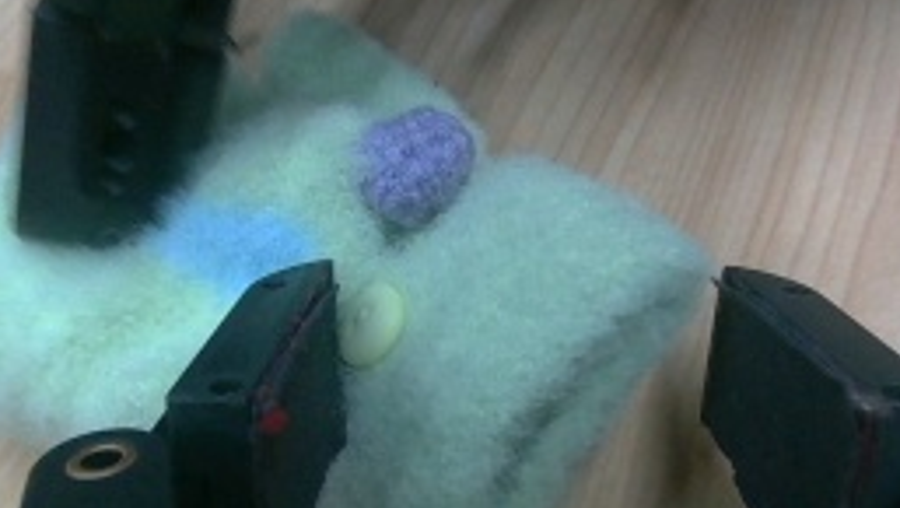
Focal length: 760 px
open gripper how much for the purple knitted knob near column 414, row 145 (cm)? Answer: About 1.9 cm.
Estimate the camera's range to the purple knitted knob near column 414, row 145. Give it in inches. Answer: The purple knitted knob near column 414, row 145 sits about 4.6 in away.
